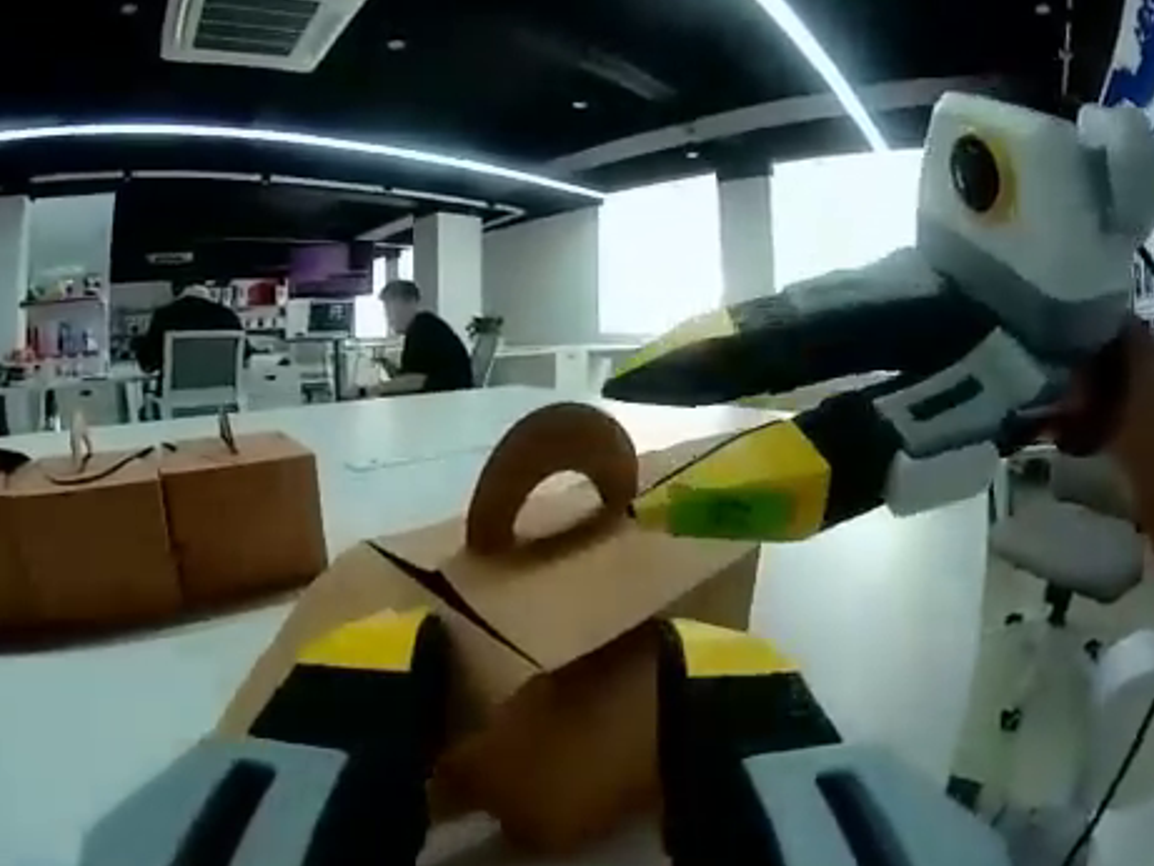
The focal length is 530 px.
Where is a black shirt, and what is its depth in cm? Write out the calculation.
Position in the image: (431, 351)
Edges: (404, 351), (466, 351)
Apparent size = 466 − 404 = 62 px
Physical size ≈ 32.7 cm
Depth = focal length × physical size / apparent size = 530 × 32.7 / 62 = 279.5 cm
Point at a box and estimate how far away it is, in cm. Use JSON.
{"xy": [549, 586], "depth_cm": 12.7}
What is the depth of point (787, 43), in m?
2.629
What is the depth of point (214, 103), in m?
2.850
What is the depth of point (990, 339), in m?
0.114
